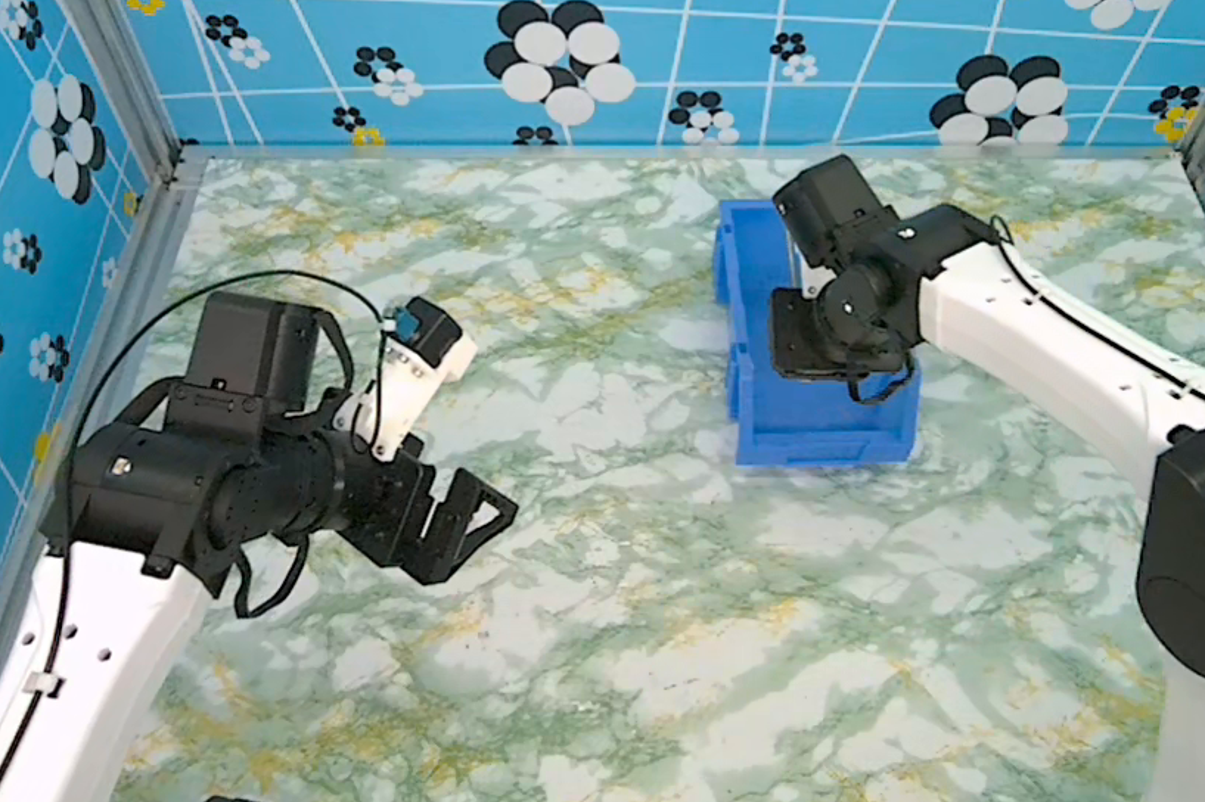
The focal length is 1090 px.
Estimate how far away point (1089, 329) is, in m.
0.581
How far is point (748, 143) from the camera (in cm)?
125.3
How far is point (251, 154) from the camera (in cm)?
123.9
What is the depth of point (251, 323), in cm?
55.0
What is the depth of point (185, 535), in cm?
47.1
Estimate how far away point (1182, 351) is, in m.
1.055
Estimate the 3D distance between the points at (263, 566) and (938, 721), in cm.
56.5
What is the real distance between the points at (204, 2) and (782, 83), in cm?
61.6
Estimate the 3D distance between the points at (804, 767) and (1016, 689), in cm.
18.4
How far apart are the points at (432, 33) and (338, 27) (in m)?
0.100
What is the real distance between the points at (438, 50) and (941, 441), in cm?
65.0
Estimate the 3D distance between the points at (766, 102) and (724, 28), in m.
0.114
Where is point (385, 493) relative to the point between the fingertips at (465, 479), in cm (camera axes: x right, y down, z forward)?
-3.3, -1.3, -9.8
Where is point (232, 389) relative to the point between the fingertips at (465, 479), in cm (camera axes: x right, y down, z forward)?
-9.2, -8.4, -18.2
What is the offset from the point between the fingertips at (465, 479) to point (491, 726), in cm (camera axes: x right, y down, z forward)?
0.5, 21.4, 11.2
